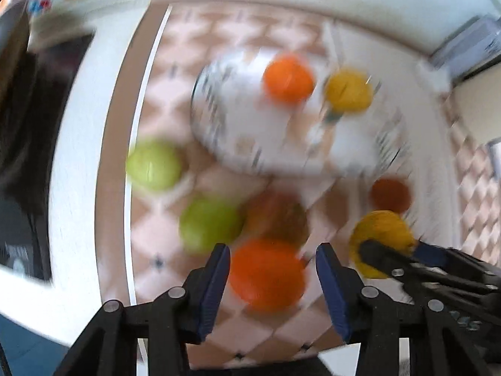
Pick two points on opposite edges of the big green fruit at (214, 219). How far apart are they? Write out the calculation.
Real size ≈ 5.8 cm
Opposite edges: (180, 237), (236, 208)
Apparent size = √((236 − 180)² + (237 − 208)²) = 63 px
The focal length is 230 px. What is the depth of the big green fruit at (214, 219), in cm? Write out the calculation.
Distance from the camera = focal length × real size / apparent size = 230 × 5.8 / 63 = 21.2 cm
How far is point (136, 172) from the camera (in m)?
0.183
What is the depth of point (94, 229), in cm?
20.5
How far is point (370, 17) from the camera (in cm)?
33.0
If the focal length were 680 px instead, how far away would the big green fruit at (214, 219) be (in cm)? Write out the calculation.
Distance from the camera = focal length × real size / apparent size = 680 × 5.8 / 63 = 62.6 cm
